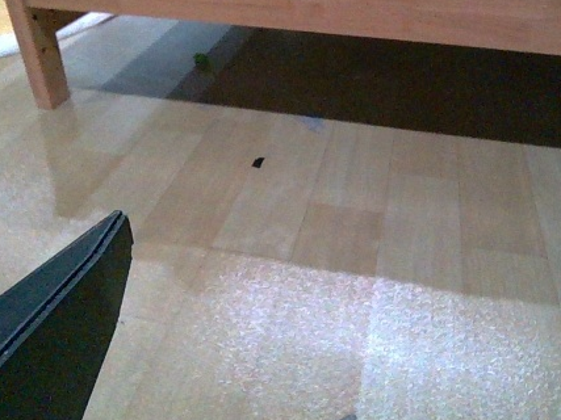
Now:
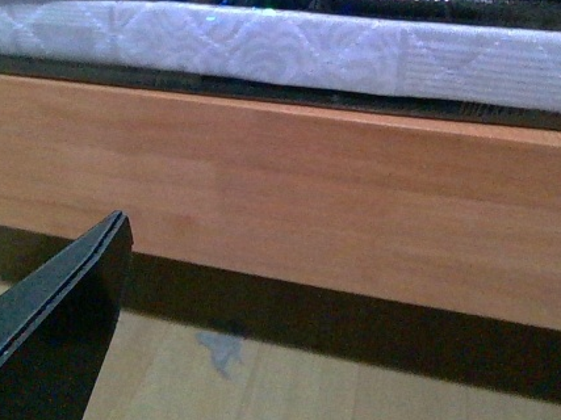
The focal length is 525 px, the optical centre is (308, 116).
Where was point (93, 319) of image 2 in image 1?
on the gripper
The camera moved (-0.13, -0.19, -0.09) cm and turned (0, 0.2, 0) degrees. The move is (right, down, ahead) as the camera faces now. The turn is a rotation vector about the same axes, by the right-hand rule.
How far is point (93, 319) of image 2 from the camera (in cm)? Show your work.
Match in image 1: it moves with the camera, so can't triangulate
Depth ≈ 8.2 cm
